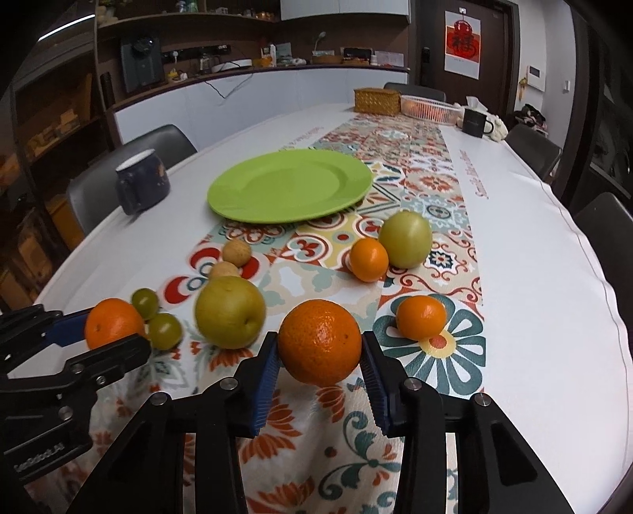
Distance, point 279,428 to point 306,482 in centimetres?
Going straight from point 279,428 to point 306,482 covers 3.9 cm.
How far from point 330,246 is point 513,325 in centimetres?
From point 513,325 to point 330,246 it is 18.9 cm.
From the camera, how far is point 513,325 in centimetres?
Relative to the camera, point 513,325 sits at a depth of 16.0 cm.
